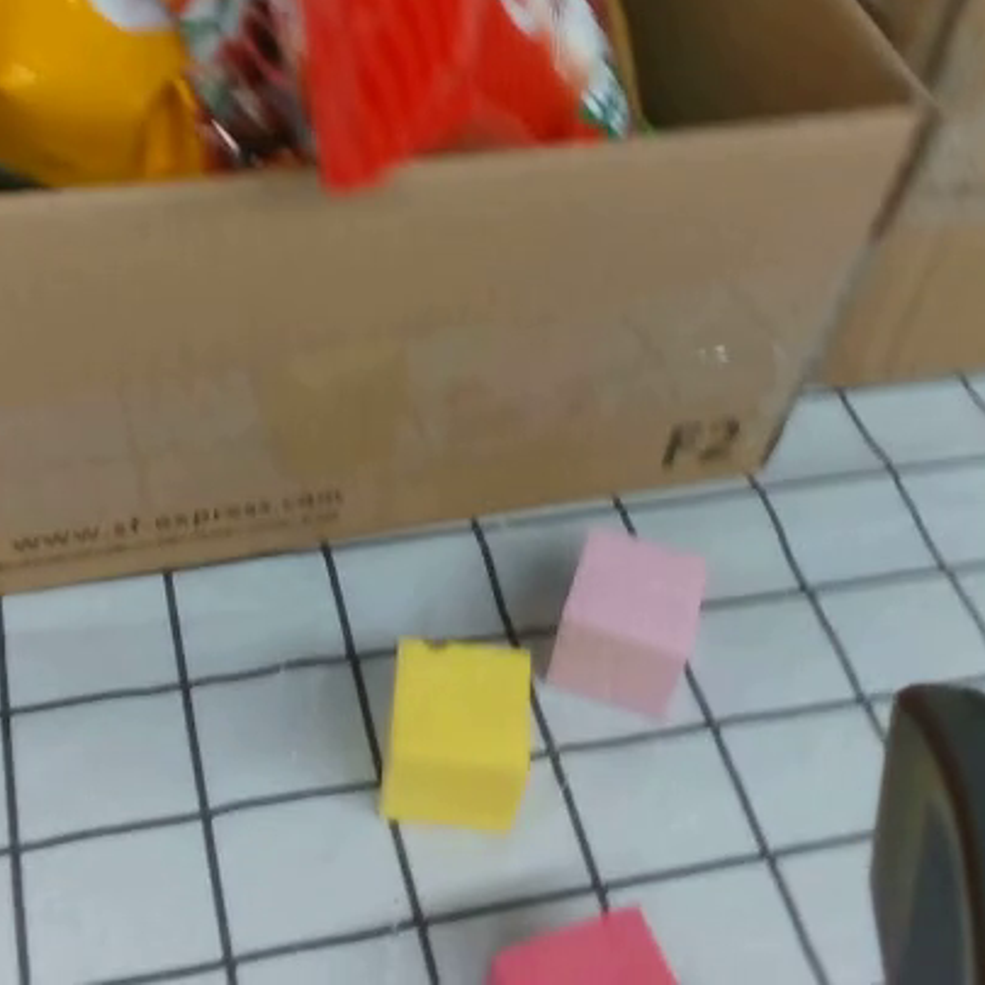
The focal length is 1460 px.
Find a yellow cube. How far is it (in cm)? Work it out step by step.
Pixel: (458, 767)
Edge pixels: (451, 823), (469, 644)
Apparent span = sqrt((469 - 451)^2 + (823 - 644)^2) = 180 px
Physical span: about 4.9 cm
Distance from the camera = focal length * physical span / apparent span = 1460 * 4.9 / 180 = 39.7 cm
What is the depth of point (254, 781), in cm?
41.4
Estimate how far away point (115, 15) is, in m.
0.386
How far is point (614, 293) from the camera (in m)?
0.407
